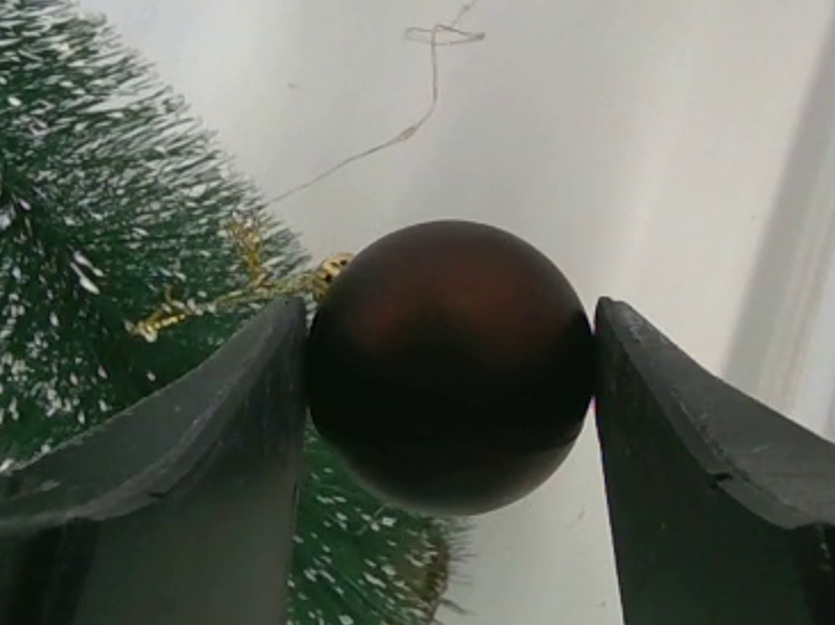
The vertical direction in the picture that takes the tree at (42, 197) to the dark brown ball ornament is down.
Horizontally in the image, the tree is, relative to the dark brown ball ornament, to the left.
